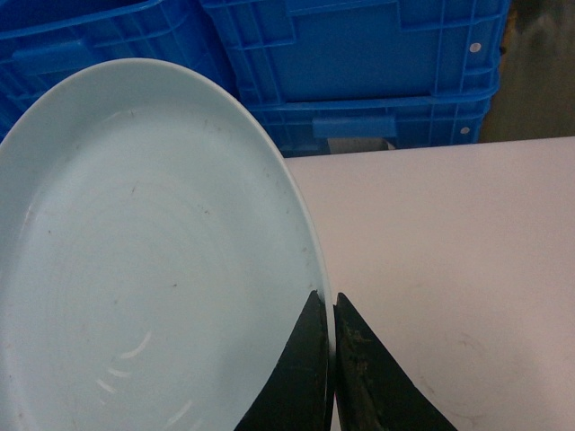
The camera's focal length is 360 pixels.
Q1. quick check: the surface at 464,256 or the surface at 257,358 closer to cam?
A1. The surface at 257,358

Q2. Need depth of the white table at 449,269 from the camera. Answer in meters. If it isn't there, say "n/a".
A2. ~0.332 meters

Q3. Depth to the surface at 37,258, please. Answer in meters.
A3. ~0.158 meters

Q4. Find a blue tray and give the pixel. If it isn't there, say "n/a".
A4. 175,45

